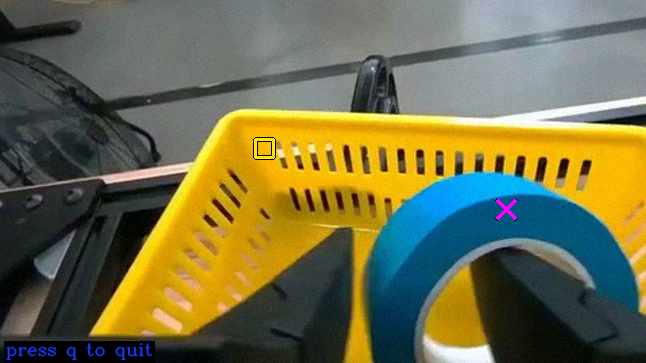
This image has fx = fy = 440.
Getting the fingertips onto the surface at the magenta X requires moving 2 cm right, 2 cm up and 2 cm back.
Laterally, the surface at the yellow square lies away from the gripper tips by 6 cm left.
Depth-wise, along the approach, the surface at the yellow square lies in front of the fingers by 8 cm.
